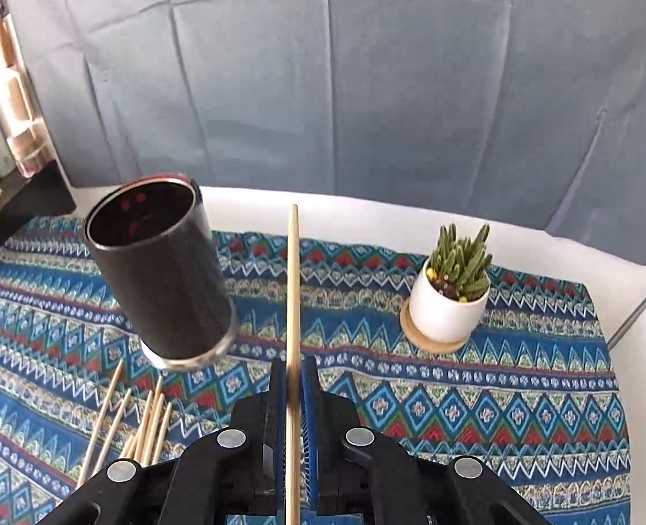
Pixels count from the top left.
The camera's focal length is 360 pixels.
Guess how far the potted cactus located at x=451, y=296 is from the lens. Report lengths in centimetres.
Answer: 32.4 centimeters
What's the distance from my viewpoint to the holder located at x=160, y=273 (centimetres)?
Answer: 25.1 centimeters
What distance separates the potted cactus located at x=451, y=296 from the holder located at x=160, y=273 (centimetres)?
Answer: 25.9 centimeters
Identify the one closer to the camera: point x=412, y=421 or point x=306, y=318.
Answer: point x=412, y=421
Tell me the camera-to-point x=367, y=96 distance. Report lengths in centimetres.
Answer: 41.3 centimeters
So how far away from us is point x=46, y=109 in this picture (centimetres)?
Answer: 49.7 centimeters
